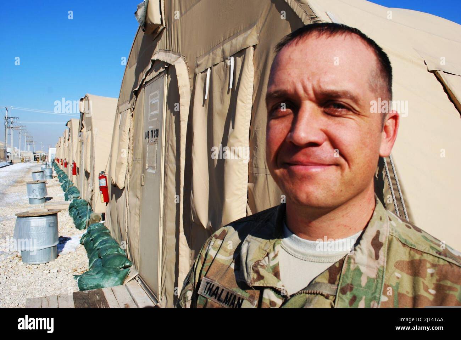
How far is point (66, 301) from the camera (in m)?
3.635
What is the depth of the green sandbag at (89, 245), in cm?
653.9
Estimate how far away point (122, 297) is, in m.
4.094
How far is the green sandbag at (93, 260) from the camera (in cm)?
577.7
